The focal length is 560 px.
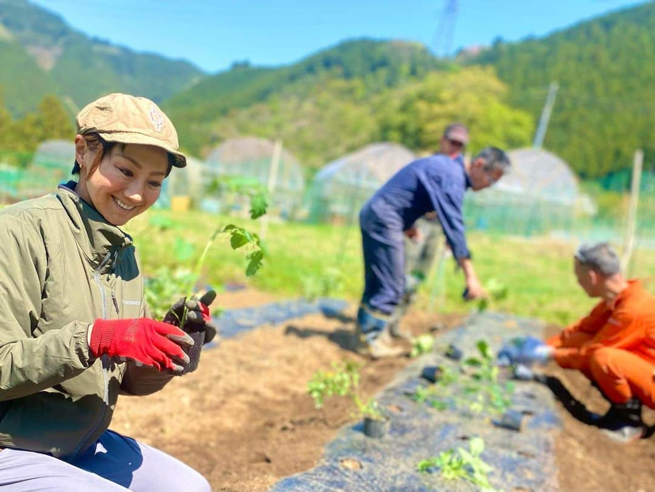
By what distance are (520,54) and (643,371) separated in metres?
78.3

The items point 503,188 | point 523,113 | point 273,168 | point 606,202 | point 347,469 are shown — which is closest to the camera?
point 347,469

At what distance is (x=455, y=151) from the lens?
4719mm

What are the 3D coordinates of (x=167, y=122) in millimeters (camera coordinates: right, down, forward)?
(-409, -316, 1431)

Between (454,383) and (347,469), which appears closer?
(347,469)

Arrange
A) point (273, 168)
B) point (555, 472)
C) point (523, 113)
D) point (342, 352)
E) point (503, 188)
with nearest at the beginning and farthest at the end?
point (555, 472) < point (342, 352) < point (273, 168) < point (503, 188) < point (523, 113)

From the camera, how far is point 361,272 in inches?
354

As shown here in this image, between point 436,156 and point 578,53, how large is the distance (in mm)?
78401

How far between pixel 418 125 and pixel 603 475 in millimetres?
37849

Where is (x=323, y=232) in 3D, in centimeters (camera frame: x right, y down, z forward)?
(-11, -38, 1616)

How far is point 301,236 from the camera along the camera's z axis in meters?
14.0

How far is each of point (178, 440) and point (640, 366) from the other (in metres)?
2.32

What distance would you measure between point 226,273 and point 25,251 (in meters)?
5.95

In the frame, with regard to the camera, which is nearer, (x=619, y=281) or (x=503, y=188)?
(x=619, y=281)

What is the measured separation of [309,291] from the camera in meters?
6.07

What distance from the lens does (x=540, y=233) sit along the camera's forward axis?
22562 mm

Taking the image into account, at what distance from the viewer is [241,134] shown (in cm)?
5475

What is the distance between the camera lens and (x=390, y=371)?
408 centimetres

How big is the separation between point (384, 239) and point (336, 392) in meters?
1.18

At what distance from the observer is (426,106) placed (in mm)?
38094

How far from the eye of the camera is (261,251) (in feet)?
6.02

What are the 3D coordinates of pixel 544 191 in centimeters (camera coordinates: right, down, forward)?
(906, -226, 2341)

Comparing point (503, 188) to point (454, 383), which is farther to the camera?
point (503, 188)
